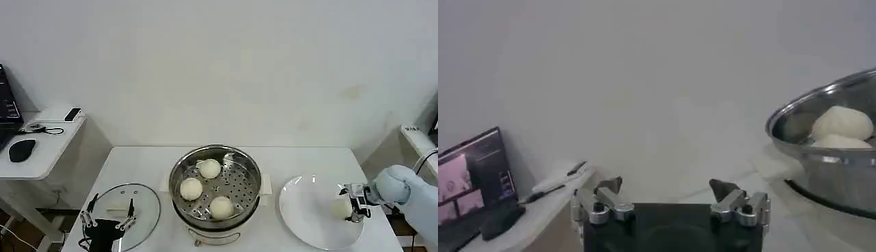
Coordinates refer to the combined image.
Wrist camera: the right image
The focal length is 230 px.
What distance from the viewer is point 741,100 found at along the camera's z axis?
24.85 inches

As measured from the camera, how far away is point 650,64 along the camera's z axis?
0.651 metres

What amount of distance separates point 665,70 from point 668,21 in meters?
0.132

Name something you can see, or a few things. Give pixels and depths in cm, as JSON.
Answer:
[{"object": "monitor", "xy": [472, 181], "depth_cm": 76.3}]

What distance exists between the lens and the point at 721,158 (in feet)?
2.221

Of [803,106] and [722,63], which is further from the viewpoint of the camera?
[722,63]

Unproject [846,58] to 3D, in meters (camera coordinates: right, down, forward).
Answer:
(0.477, -0.171, 0.561)

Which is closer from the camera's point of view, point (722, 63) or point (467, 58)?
point (722, 63)

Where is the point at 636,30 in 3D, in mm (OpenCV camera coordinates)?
(-53, -269, 637)

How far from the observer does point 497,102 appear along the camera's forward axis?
0.749 m

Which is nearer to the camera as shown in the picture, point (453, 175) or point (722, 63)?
point (722, 63)

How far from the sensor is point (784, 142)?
10.84 inches

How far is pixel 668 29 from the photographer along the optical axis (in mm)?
621

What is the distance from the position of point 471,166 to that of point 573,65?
1.651ft

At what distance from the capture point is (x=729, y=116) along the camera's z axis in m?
0.647

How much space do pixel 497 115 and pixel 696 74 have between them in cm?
67.0

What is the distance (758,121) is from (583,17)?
1.924 feet

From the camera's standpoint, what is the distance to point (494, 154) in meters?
0.746
